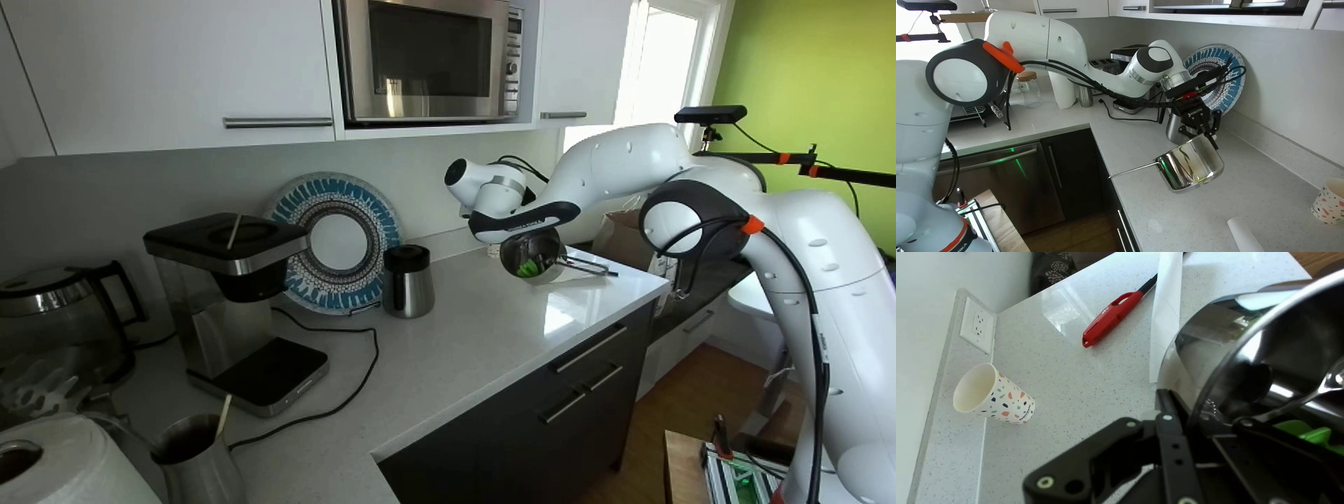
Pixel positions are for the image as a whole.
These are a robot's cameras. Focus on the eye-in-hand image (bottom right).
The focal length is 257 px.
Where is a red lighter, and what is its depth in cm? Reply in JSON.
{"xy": [1113, 318], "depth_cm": 49.0}
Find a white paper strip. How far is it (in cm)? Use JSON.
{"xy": [1167, 311], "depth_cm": 42.3}
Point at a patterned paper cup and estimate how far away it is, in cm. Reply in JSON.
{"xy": [1011, 398], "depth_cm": 44.3}
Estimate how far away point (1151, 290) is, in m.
0.516
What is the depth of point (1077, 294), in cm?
61.4
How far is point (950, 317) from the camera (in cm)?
58.6
